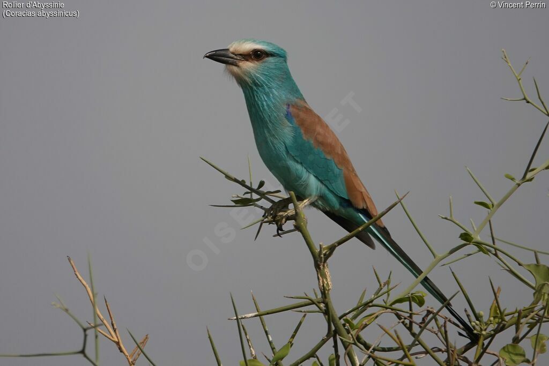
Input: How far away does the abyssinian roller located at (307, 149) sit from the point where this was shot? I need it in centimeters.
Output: 82.7 centimeters.
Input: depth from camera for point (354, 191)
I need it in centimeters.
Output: 83.4 centimeters.
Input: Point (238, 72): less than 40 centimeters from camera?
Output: No.
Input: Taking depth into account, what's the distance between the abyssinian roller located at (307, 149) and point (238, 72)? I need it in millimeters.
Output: 99 millimeters.
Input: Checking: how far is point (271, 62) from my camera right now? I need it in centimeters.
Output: 85.4 centimeters.
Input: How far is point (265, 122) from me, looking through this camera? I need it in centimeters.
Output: 83.5 centimeters.
